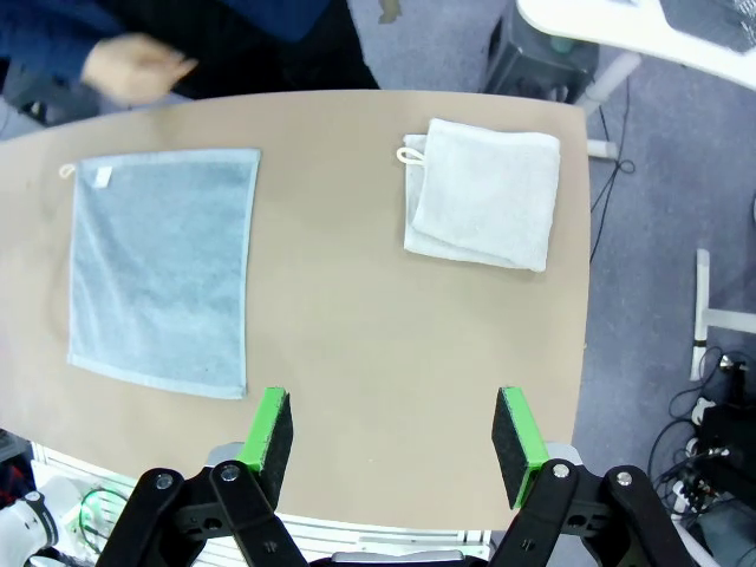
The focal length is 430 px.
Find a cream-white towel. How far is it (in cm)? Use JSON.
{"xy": [484, 195], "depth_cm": 49.7}
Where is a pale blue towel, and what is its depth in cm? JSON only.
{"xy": [165, 266], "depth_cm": 56.3}
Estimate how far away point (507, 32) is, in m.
0.980
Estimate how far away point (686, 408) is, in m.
1.345
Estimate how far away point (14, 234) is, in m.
0.593
